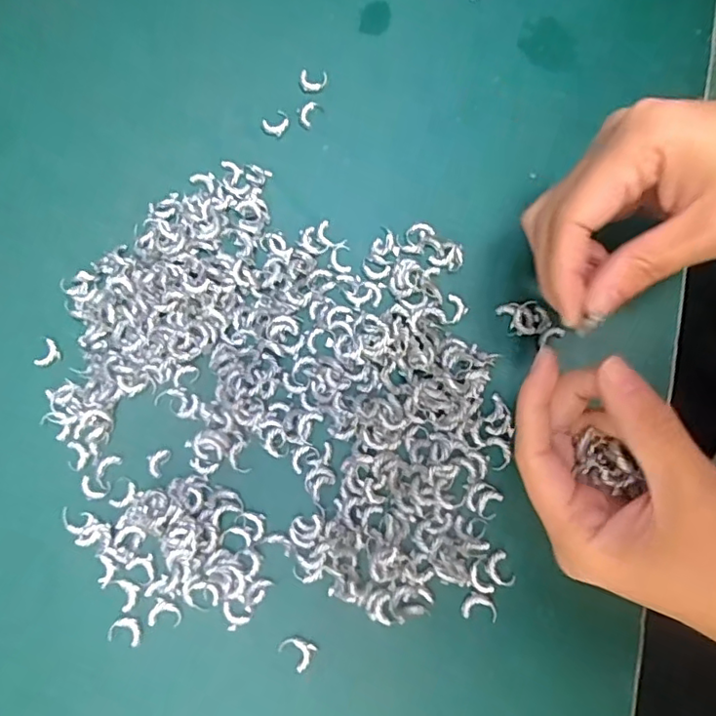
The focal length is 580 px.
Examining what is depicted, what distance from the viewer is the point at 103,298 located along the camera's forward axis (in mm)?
282

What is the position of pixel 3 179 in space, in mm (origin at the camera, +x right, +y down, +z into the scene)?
(-186, -94, 304)

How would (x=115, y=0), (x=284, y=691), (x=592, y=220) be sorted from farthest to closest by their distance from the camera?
(x=115, y=0) → (x=284, y=691) → (x=592, y=220)

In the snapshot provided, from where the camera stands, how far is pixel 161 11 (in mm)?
315

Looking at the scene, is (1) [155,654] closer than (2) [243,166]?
Yes

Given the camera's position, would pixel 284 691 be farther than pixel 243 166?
No

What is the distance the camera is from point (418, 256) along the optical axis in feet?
0.95

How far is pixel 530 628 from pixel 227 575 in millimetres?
138

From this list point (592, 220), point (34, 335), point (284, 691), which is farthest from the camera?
point (34, 335)

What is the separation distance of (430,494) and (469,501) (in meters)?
0.02

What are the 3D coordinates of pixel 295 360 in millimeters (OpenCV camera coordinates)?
(-31, 1, 282)

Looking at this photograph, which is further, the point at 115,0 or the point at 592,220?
the point at 115,0

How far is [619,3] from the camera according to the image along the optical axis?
1.023ft

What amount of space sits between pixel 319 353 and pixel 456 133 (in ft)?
0.45

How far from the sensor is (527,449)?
213 mm

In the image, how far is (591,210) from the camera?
0.21 m

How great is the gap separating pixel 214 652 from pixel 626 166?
26.0cm

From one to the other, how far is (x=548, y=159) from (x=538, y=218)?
8.1cm

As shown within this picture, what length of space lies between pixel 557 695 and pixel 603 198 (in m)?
0.21

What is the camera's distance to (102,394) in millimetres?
277

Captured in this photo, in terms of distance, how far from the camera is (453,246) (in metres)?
0.29

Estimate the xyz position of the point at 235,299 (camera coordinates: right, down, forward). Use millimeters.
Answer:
(-60, -28, 285)

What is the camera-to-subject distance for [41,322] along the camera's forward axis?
0.29 meters
